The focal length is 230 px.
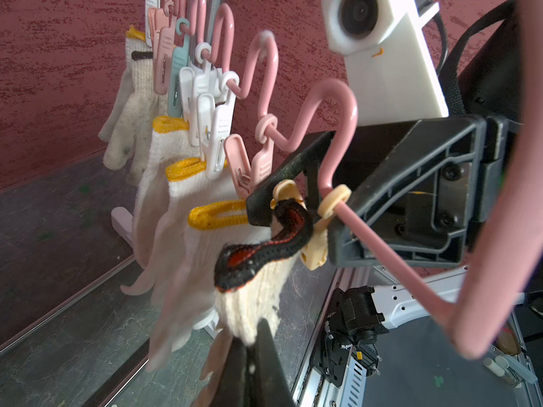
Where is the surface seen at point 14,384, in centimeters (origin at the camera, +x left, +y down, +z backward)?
(37.3, 24.7, -30.1)

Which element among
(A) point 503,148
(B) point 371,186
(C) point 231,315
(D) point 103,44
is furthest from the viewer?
(D) point 103,44

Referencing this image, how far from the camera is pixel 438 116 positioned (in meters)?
0.129

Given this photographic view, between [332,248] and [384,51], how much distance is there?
0.352 feet

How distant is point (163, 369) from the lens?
1.248 ft

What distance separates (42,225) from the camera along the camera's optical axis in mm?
439

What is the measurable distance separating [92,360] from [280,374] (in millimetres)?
453

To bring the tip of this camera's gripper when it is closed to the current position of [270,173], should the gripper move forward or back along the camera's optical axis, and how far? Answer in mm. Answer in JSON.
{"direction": "forward", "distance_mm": 40}

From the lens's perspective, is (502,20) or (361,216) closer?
(361,216)

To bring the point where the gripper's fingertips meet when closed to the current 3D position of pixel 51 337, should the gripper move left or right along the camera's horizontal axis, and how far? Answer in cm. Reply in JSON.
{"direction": "left", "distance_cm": 35.3}

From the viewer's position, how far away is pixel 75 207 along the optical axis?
48.8cm

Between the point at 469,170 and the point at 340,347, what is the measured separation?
0.517 meters

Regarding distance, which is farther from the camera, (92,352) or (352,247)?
(92,352)

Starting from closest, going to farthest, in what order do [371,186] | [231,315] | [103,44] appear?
1. [231,315]
2. [371,186]
3. [103,44]

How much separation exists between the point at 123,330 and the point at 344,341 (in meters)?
0.432

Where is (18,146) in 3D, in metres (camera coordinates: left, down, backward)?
(0.550, -0.117, -0.447)

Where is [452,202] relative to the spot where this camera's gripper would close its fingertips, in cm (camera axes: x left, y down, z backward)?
(-8.7, -5.0, -1.3)

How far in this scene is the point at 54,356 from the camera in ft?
1.097

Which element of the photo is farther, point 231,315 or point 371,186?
point 371,186

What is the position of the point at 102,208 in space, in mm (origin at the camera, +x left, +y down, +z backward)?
(405, 10, -513)

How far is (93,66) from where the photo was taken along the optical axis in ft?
1.609

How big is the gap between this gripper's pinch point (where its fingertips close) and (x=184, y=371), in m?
0.400

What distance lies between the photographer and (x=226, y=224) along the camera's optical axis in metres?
0.142

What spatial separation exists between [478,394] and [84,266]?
93.6 cm

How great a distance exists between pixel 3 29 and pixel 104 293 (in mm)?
459

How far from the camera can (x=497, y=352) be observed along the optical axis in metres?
0.697

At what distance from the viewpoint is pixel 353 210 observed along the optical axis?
8.4 cm
